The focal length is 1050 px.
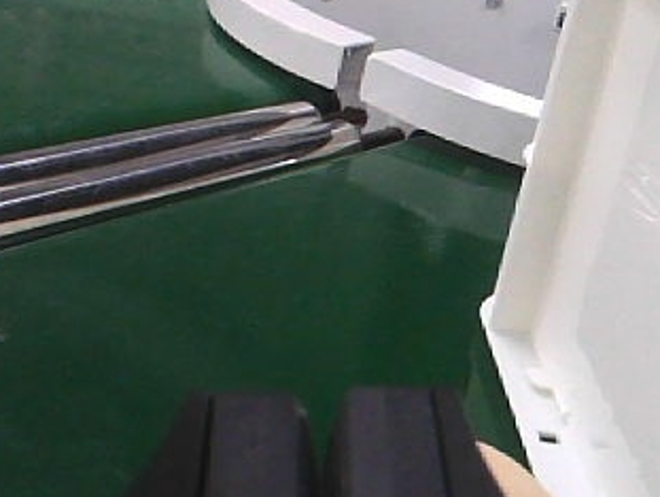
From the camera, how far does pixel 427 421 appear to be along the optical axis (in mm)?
103

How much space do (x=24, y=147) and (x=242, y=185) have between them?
0.399 ft

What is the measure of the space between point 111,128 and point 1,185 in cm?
9.4

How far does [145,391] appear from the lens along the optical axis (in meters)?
0.387

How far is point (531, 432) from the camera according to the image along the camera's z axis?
394mm

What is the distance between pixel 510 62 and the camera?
113.9 centimetres

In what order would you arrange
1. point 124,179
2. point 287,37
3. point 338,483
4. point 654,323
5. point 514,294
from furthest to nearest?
point 287,37 > point 124,179 > point 514,294 > point 654,323 > point 338,483

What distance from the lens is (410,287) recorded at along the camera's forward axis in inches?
19.24

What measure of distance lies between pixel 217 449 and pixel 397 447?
17 mm

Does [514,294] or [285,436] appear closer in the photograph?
[285,436]

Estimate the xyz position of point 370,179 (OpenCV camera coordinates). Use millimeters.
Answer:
(23, -40, 597)

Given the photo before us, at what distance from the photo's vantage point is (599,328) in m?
0.390

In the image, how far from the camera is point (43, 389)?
38.2 cm

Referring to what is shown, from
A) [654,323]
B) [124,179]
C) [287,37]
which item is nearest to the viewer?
[654,323]

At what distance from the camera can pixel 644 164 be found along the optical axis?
364 mm

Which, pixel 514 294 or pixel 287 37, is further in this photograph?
pixel 287 37

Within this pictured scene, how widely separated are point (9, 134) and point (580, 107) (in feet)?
1.040

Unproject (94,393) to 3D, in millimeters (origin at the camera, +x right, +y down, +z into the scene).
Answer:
(-86, 53, 382)

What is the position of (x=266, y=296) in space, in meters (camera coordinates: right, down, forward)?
(-0.028, 0.021, 0.460)

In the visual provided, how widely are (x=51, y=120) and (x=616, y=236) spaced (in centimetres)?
34.8

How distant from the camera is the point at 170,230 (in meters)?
0.507

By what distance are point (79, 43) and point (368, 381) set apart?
41.6 cm

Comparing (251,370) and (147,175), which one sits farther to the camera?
(147,175)
